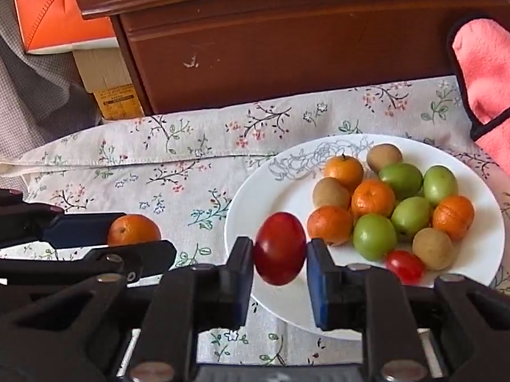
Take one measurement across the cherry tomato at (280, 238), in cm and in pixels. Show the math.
Actual size ≈ 2.4 cm
Opposite edges: (276, 284), (283, 212)
Apparent size = √((283 - 276)² + (284 - 212)²) = 72 px
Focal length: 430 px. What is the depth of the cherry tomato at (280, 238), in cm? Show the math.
Depth = focal length · actual size / apparent size = 430 · 2.4 / 72 = 14.3 cm
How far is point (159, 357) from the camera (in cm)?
6.0
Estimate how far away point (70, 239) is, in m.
0.201
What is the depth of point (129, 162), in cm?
41.4
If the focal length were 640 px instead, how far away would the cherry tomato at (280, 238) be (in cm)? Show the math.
Depth = focal length · actual size / apparent size = 640 · 2.4 / 72 = 21.3 cm
